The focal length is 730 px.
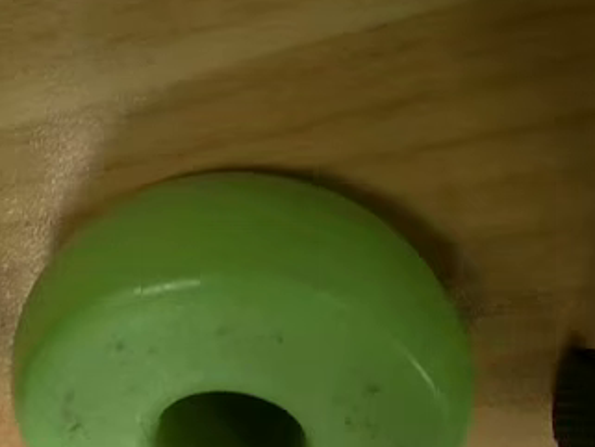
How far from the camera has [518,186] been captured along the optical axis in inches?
3.35

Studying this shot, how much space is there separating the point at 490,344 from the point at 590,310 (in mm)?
13

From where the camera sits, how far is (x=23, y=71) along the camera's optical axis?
0.076 meters

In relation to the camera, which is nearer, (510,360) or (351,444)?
(351,444)

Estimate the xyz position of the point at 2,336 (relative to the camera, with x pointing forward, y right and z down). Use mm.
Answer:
(99, -41, 16)

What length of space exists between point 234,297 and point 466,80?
0.109 feet

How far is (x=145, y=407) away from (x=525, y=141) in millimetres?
50

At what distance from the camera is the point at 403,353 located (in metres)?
0.073

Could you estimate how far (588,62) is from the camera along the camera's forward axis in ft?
0.251

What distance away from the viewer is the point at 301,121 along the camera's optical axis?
80 millimetres

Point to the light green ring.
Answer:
(95, 425)

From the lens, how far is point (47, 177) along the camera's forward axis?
3.30 inches

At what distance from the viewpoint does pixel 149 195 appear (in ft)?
0.262

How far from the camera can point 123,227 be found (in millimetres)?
75

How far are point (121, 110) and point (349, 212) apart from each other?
1.08 inches

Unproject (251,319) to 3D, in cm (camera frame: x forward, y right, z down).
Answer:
(7.1, -0.5, 0.9)
